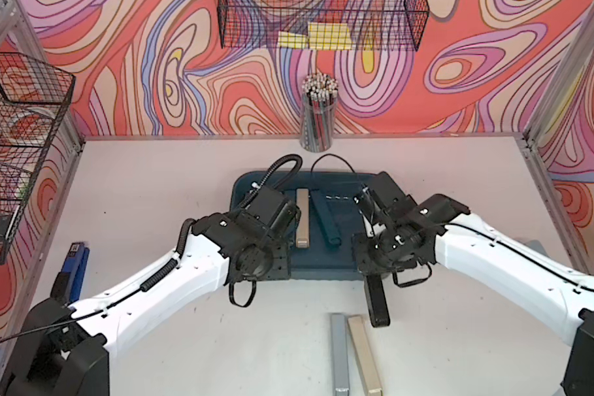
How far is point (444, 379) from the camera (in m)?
0.857
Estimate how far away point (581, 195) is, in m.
1.079
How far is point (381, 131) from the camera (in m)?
1.256
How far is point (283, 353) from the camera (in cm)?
87.5
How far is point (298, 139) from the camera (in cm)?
120.1
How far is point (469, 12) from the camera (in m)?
1.013
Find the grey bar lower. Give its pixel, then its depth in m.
(339, 323), 0.878 m
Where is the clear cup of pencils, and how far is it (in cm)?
(319, 109), 109.3 cm
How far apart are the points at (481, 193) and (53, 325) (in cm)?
96.8
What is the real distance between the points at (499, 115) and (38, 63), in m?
1.064
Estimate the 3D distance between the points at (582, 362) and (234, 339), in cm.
59.3
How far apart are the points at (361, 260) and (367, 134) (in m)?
0.567
